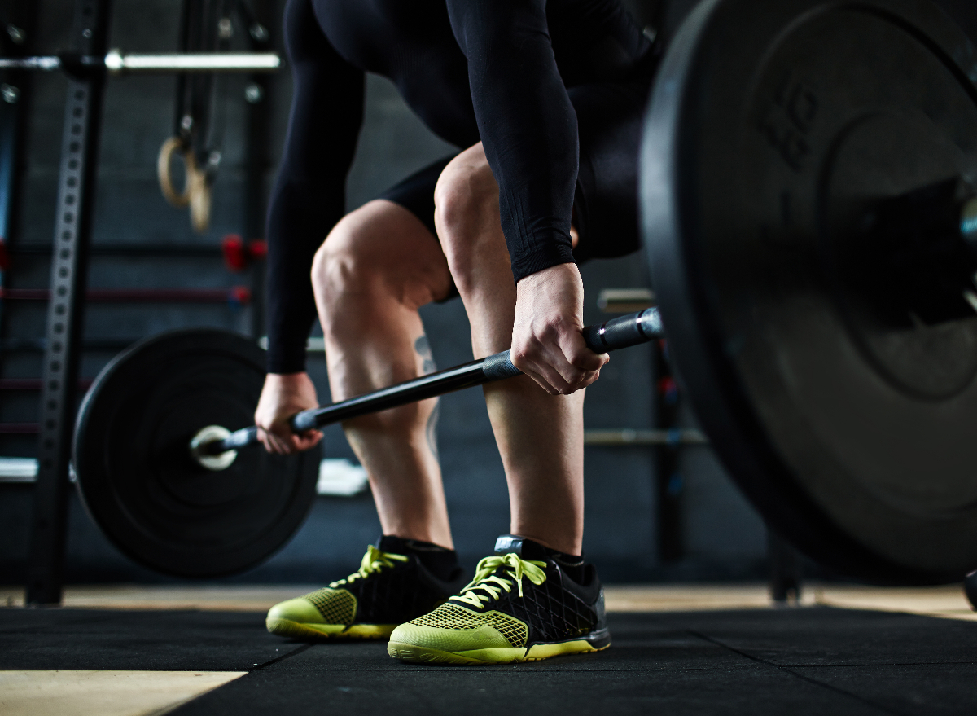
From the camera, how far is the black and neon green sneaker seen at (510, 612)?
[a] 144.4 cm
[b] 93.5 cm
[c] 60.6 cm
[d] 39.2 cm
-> a
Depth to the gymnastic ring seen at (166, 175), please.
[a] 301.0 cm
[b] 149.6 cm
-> a
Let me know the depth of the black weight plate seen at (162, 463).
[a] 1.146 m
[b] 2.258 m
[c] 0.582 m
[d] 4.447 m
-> b
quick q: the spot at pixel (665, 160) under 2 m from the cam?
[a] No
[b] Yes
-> b
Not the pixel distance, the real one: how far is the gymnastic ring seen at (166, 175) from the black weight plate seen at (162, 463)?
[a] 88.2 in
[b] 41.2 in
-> b
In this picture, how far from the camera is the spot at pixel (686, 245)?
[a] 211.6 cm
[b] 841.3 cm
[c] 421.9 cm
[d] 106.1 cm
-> d
